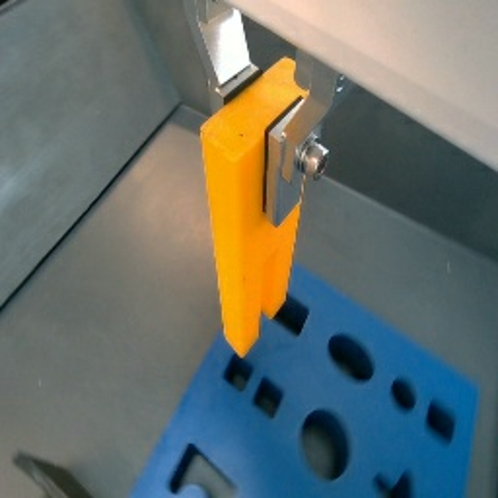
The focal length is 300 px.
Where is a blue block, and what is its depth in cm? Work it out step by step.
Location: (397, 419)
Endpoints: (193, 383), (469, 383)
Size in the image = 469 - 193 = 276 px
True size ≈ 25.8 cm
Depth = focal length × true size / size in the image = 300 × 25.8 / 276 = 28.0 cm
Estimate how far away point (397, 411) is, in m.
0.271
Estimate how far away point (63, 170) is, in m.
0.416
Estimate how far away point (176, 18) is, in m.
0.462
